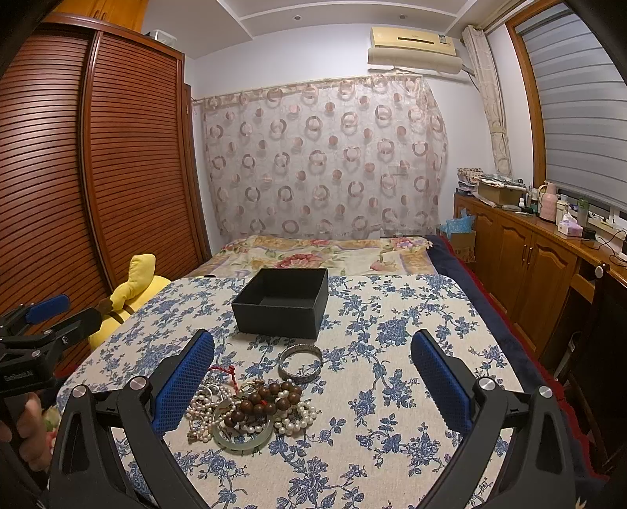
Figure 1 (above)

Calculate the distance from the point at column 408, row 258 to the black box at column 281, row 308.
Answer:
Approx. 1.09 m.
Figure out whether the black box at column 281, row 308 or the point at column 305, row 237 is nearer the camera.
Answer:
The black box at column 281, row 308.
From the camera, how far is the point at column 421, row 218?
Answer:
Approx. 2.11 m.
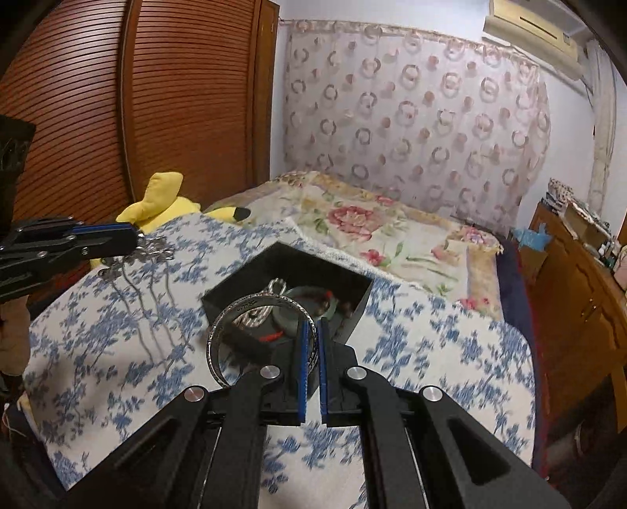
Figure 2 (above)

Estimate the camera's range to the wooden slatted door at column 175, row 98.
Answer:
Approx. 0.71 m.
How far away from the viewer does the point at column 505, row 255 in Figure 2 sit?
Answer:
Approx. 0.95 m.
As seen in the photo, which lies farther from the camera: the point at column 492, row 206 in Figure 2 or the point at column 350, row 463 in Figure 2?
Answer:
The point at column 492, row 206 in Figure 2.
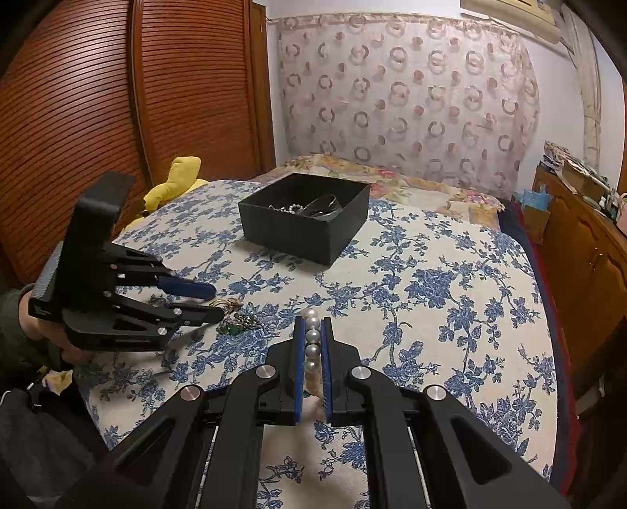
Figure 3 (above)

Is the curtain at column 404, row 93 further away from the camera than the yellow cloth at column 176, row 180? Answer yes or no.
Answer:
Yes.
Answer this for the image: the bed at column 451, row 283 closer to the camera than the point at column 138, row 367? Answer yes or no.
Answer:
No.
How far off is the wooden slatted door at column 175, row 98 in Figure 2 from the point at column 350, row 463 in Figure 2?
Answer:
Approx. 1.14 m.
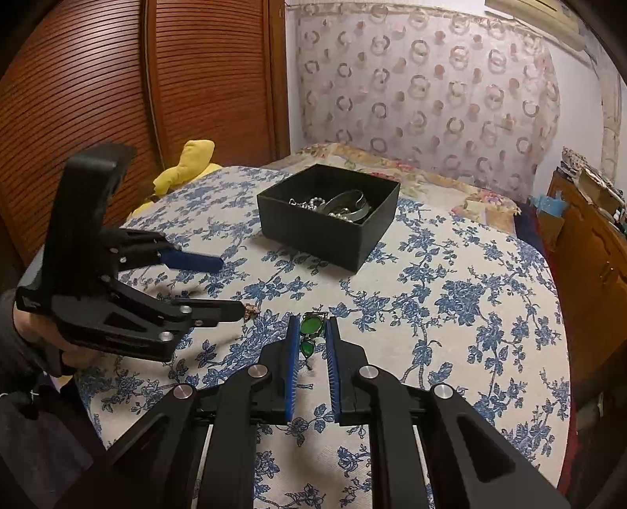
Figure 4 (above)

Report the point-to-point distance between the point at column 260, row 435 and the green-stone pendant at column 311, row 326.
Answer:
Approx. 0.09 m.
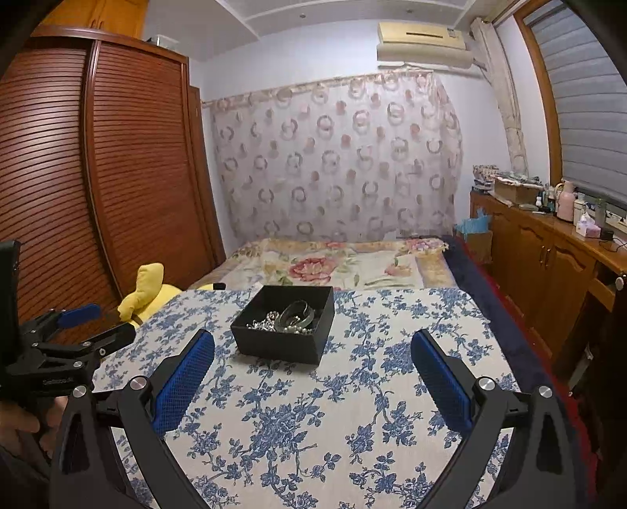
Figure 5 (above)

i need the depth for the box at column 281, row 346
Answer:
Approx. 0.31 m.
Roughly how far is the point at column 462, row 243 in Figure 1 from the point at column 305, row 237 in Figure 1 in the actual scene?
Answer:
Approx. 1.43 m.
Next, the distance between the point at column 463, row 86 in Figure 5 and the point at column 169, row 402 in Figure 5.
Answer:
Approx. 2.61 m.
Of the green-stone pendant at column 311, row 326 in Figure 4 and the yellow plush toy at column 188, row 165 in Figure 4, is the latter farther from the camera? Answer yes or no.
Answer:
Yes.
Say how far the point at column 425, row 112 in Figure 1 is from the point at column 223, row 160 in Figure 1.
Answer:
Approx. 1.97 m.
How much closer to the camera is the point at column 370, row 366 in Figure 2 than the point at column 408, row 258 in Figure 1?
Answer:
1.03 m.
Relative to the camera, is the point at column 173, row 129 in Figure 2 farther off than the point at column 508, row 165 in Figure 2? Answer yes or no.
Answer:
No.
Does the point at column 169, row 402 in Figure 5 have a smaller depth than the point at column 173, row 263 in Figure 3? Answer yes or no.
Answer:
Yes.
